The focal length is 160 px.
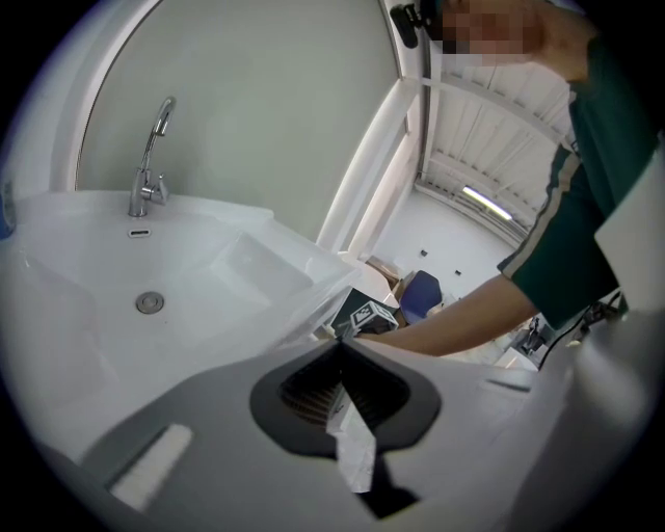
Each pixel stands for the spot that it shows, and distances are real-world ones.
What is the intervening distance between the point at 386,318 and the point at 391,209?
115.95 inches

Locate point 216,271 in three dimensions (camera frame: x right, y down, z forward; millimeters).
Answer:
(-351, 16, 399)

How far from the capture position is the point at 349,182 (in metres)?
1.31

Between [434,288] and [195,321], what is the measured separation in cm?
185.7

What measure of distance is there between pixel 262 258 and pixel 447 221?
14.960 feet

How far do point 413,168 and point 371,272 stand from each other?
8.127ft

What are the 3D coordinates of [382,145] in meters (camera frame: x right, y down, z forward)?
(0.424, -1.080, 1.167)

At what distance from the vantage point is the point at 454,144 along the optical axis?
1.79m

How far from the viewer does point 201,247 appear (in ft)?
1.18

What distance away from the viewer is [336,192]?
1335 mm

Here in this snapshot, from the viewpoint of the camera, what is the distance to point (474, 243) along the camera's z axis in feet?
10.95

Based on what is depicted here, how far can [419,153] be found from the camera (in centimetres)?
228.0

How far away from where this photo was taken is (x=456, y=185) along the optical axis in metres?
2.84

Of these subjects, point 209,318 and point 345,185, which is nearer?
point 209,318

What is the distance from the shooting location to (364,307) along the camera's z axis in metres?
0.37

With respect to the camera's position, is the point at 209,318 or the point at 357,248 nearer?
the point at 209,318

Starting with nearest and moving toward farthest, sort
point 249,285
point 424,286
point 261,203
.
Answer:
point 249,285 → point 261,203 → point 424,286

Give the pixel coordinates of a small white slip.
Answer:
(353, 446)
